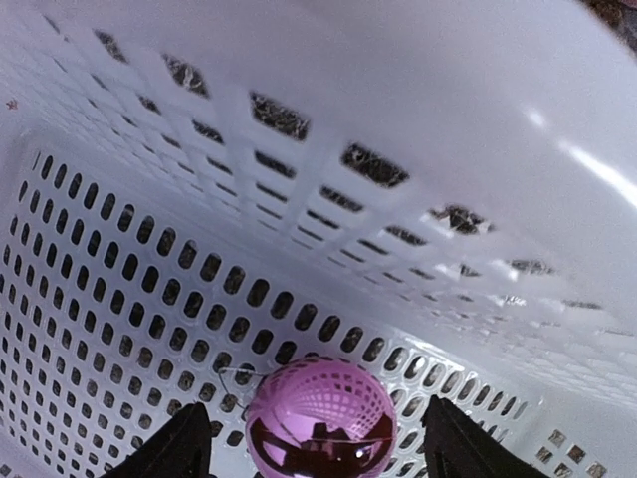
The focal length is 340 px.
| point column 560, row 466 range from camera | 105mm |
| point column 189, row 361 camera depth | 120mm |
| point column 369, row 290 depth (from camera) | 106mm |
